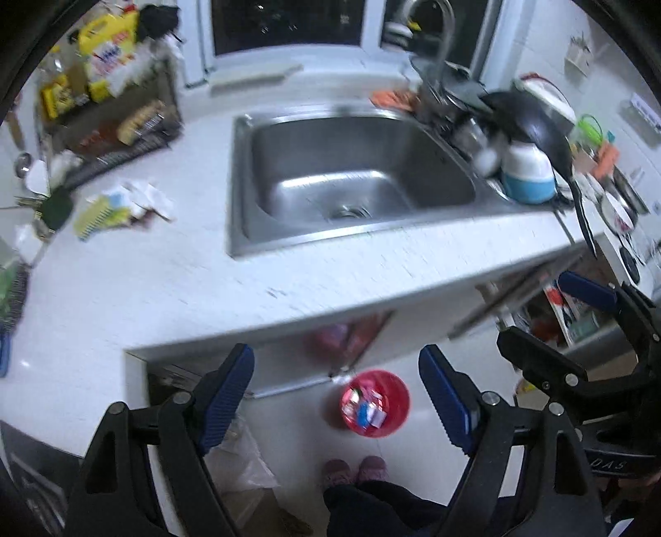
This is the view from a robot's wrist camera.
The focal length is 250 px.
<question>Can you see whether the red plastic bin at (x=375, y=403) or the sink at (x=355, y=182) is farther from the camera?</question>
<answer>the red plastic bin</answer>
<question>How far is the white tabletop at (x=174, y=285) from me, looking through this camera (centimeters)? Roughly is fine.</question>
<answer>23 centimeters</answer>
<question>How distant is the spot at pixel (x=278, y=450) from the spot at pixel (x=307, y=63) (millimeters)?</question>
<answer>1172 millimeters</answer>
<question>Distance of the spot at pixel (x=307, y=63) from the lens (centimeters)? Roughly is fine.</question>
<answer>46 centimeters</answer>
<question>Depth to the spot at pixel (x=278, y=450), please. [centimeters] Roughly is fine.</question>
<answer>71 centimeters</answer>
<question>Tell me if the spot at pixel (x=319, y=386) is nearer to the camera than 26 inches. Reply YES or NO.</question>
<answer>NO</answer>
